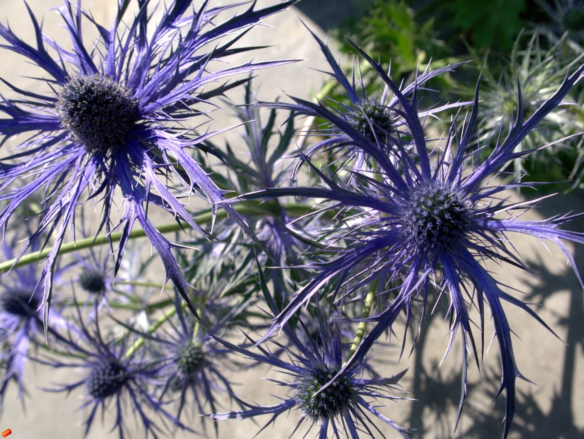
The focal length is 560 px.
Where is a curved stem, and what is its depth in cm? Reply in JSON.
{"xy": [364, 316], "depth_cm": 18.5}
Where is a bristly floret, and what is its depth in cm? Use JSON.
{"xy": [361, 119], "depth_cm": 19.5}
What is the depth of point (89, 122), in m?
0.189
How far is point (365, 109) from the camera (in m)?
0.193
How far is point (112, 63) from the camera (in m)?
0.202
